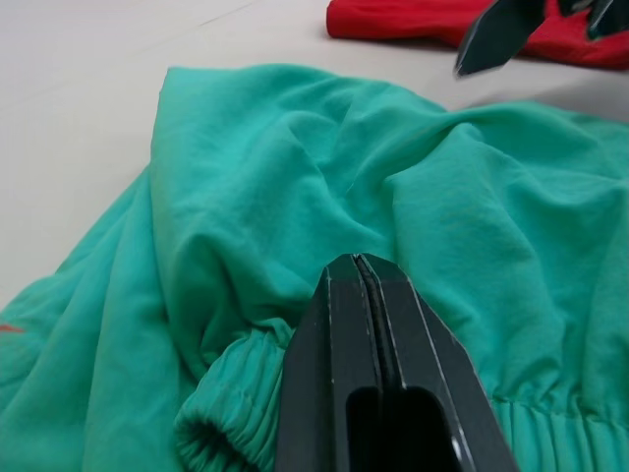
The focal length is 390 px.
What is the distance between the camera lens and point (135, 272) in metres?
0.091

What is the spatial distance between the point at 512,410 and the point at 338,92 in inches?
4.88

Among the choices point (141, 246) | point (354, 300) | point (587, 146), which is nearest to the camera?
point (354, 300)

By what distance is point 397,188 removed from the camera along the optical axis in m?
0.113

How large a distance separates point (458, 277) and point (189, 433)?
0.068 m

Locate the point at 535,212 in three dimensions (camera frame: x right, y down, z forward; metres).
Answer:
(0.064, -0.006, 0.111)

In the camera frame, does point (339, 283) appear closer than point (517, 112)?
Yes

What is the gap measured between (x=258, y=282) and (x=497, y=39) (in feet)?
0.557

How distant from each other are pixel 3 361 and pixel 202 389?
0.048m

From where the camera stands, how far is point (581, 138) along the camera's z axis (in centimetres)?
13.6

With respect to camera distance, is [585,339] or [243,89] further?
[243,89]

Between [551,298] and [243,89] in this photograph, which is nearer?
[551,298]

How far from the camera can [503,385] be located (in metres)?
0.082

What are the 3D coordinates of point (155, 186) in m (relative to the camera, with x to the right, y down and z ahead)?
(-0.043, -0.013, 0.105)

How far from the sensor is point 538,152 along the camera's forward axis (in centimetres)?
13.6

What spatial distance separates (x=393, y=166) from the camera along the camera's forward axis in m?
0.123

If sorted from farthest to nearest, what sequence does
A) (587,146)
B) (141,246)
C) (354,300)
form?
(587,146)
(141,246)
(354,300)

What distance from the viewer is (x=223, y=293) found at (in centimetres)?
8.7

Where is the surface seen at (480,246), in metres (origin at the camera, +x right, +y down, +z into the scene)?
(0.041, 0.003, 0.096)

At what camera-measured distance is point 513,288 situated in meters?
0.092

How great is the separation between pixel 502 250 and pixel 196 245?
7.4cm

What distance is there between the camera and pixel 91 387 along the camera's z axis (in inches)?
3.19

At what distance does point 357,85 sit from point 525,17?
0.327ft
